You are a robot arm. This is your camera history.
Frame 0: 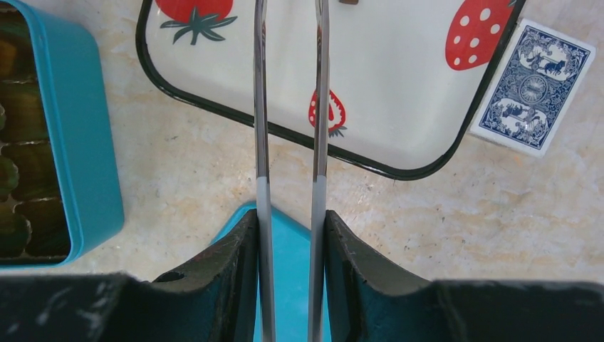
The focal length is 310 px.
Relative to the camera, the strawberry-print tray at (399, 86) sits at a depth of 25.0cm.
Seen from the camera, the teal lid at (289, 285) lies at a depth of 27.9cm.
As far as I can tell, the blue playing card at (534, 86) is 23.5cm from the camera.
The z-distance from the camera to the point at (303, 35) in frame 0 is 24.4cm.
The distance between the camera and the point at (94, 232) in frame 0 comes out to 23.7cm.
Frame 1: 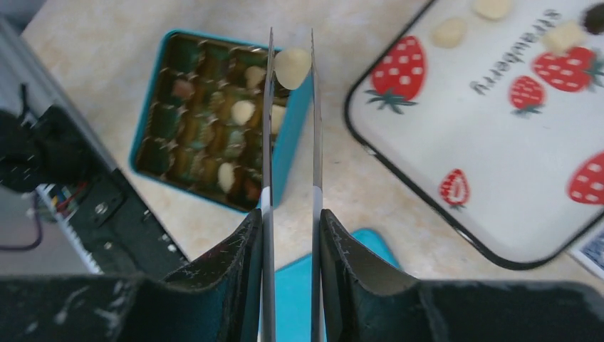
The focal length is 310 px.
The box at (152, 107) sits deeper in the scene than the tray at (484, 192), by 5.0cm.
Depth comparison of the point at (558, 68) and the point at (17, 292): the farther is the point at (558, 68).
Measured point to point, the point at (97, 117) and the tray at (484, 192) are 52.8cm apart.
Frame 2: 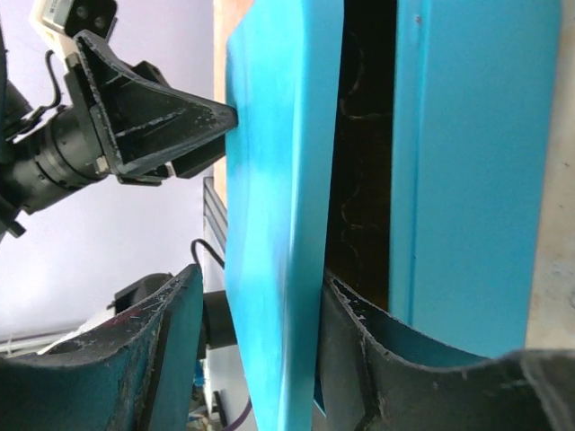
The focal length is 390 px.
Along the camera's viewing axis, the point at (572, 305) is 13.2cm out.
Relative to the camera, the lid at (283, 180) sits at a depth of 12.1cm.
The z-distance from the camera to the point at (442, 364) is 6.4cm.
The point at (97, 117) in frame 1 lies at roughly 45.7cm from the camera.
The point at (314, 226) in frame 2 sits 11.3cm from the camera.
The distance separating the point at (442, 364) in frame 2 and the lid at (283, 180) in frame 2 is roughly 7.2cm.
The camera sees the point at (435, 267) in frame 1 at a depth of 33.5cm.
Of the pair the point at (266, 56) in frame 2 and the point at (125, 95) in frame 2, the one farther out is the point at (125, 95) in frame 2.
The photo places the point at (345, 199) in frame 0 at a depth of 27.2cm.
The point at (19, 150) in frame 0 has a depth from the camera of 22.7cm.
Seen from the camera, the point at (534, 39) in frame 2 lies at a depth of 12.4cm.
